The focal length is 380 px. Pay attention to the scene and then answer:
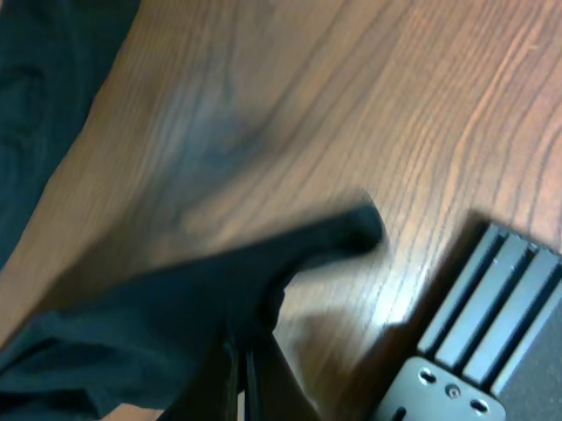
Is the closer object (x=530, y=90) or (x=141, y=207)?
(x=530, y=90)

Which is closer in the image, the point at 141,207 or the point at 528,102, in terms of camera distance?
the point at 528,102

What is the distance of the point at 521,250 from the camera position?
26.5 centimetres

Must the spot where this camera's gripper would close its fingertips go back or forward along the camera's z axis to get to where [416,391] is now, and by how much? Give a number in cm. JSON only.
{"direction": "forward", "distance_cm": 17.1}

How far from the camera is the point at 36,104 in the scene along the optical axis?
315 millimetres

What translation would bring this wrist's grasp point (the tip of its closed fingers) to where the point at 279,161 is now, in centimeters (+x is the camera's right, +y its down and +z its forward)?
(0.8, -7.3, 20.7)

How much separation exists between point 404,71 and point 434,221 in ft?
0.369

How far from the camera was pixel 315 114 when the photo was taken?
0.297 metres

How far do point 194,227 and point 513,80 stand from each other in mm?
258

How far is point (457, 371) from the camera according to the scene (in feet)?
0.859

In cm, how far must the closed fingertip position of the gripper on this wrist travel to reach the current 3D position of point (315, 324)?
21.8

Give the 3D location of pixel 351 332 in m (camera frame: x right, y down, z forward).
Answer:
(0.054, 0.094, 0.299)

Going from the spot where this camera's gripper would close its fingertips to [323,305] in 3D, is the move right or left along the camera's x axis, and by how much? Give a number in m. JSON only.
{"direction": "right", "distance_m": 0.042}

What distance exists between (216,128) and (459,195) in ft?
0.626

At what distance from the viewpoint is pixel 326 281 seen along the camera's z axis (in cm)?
30.0

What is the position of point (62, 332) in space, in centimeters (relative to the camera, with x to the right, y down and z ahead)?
(-18.6, 10.5, 30.7)

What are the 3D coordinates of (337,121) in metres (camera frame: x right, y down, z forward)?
(0.043, -0.068, 0.295)

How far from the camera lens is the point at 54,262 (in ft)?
1.077

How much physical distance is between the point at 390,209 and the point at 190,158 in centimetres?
16.3

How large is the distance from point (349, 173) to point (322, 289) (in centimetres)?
9.2

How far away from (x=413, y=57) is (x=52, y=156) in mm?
310

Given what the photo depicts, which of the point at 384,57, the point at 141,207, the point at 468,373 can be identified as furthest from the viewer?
the point at 141,207

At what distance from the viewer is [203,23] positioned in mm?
305

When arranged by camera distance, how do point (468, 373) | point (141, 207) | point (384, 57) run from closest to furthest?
point (468, 373) < point (384, 57) < point (141, 207)

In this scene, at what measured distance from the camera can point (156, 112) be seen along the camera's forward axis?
1.025 feet

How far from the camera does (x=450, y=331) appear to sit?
10.74 inches

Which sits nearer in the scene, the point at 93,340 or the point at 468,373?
the point at 468,373
